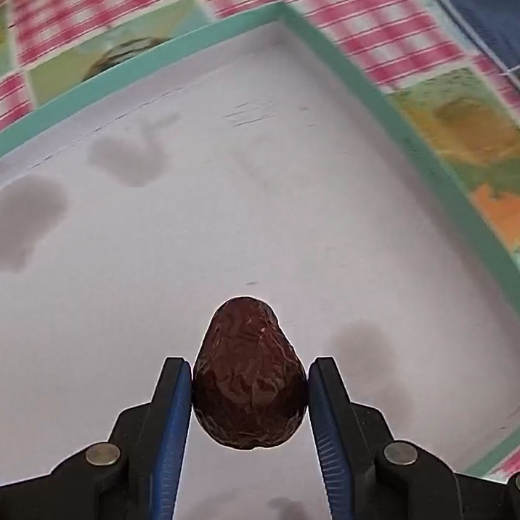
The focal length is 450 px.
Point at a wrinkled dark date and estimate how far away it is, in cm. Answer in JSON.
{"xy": [248, 391], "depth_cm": 11.2}
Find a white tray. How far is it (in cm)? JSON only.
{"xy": [22, 300], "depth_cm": 19.1}
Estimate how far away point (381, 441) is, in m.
0.080
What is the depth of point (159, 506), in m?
0.068
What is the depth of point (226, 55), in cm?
22.3
